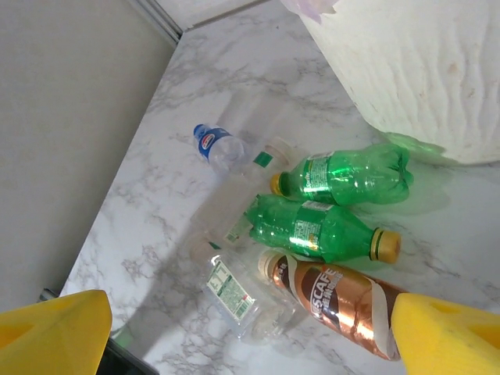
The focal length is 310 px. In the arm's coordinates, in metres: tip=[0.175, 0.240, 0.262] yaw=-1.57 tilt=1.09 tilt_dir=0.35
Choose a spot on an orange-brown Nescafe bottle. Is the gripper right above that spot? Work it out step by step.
Orange-brown Nescafe bottle: at (353, 302)
Going straight down, the gripper lands at: (408, 353)
Offset right in the image ≈ -0.023 m
Offset up in the image ≈ 0.036 m
Image right, in the arm's axes = (cos(yaw), sin(yaw)) = (cos(-1.57), sin(-1.57)) = (0.001, -1.000)
Image up, in the arm's axes = (-sin(yaw), cos(yaw)) = (1.000, 0.001)
Move = offset right * image right + offset up * image up = -0.023 * (0.001, -1.000) + 0.036 * (1.000, 0.001) = (0.036, 0.023) m
New position = tip + move = (0.175, 0.240) + (0.036, 0.023) = (0.211, 0.263) m
Distance to move = sqrt(0.036^2 + 0.023^2) = 0.043 m
Lined up (within 0.02 m)? 0.043 >= 0.02, so no
